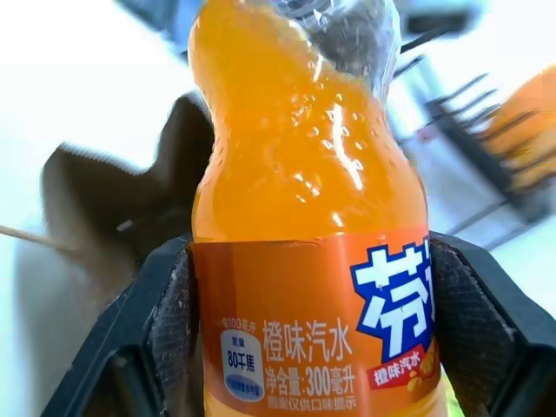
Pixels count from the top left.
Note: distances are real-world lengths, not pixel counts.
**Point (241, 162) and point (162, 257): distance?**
Roughly 2.8cm.

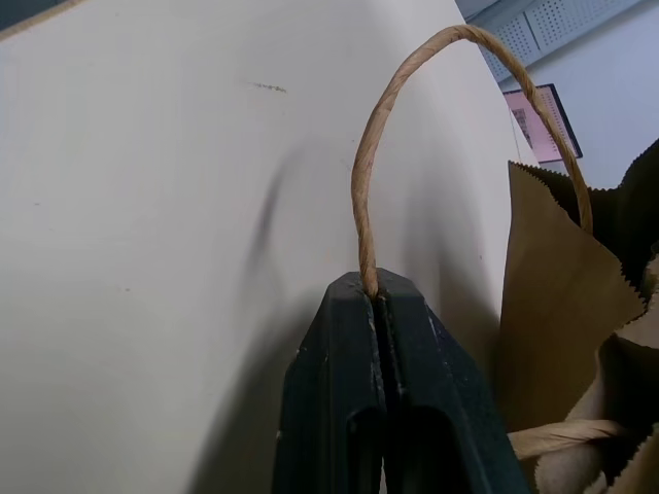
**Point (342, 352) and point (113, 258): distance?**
Roughly 4.5cm.

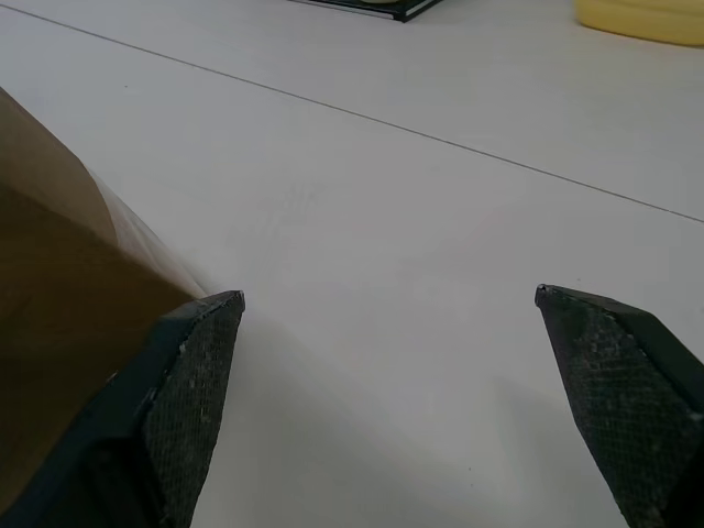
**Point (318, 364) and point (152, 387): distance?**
Roughly 9.7cm.

